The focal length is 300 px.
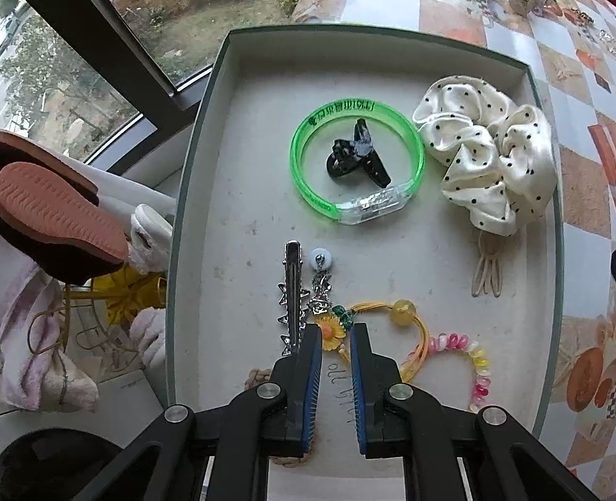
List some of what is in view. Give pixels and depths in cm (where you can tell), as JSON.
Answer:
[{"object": "polka-dot scrunchie", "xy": [489, 151], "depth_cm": 12.6}, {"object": "shallow grey tray", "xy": [198, 195], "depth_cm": 16.4}, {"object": "yellow flower hair tie", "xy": [411, 332]}, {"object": "green bangle", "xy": [307, 151]}]

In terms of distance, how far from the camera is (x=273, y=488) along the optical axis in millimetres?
145

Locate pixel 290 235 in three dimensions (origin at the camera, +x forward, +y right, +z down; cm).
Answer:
(17.1, -1.0, -0.9)

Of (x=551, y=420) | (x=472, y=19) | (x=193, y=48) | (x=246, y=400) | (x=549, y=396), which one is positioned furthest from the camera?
(x=193, y=48)

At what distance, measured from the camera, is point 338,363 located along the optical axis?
15.9 cm

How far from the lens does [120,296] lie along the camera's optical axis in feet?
2.198

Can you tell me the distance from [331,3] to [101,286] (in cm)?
77.4

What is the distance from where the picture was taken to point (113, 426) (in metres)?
0.516

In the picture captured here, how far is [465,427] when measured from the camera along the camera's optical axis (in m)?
0.063

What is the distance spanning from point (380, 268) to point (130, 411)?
766 mm

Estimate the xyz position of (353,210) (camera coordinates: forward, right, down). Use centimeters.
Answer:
(15.4, 2.4, -2.1)

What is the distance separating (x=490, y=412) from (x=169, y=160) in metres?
0.874

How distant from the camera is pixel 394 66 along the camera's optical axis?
0.575ft

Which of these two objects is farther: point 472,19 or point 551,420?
point 472,19

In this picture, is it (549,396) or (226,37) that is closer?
(549,396)

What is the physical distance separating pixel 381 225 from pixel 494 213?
63mm

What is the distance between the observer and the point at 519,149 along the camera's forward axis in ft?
0.404

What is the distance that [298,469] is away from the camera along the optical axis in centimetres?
15.4
